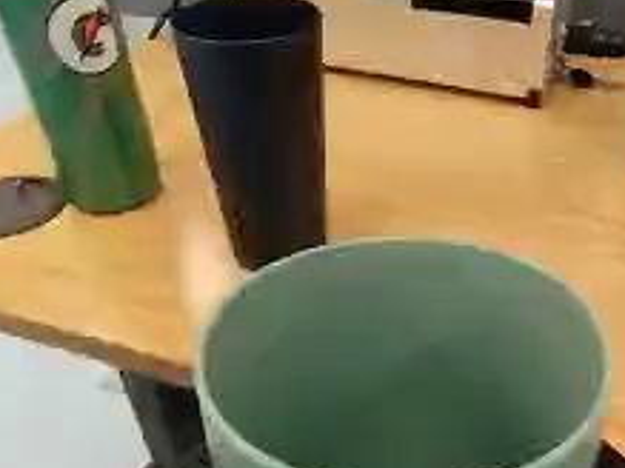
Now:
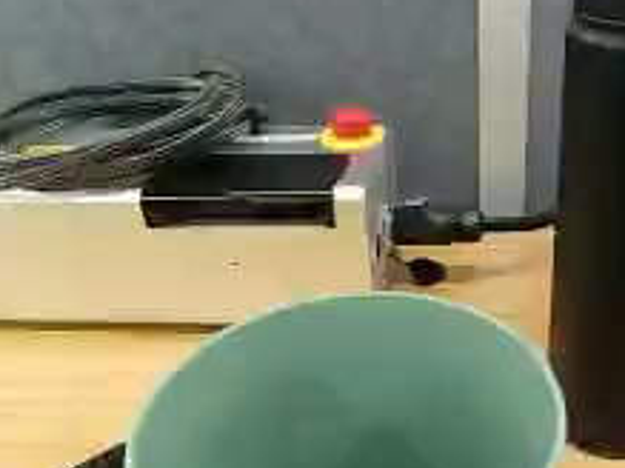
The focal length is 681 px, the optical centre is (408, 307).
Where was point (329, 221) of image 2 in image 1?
[528, 21]
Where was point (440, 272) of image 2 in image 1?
[590, 80]
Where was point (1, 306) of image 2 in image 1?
hidden
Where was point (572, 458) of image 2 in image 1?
out of view
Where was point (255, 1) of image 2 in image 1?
out of view
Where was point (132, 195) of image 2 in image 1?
out of view
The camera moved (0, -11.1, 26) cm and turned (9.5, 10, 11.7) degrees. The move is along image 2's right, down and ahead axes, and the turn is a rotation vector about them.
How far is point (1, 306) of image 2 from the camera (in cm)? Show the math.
Match in image 1: hidden, so can't triangulate
Depth ≈ 44.0 cm
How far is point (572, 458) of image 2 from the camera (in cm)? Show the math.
Match in image 1: out of view, so can't triangulate
Depth ≈ 34.0 cm
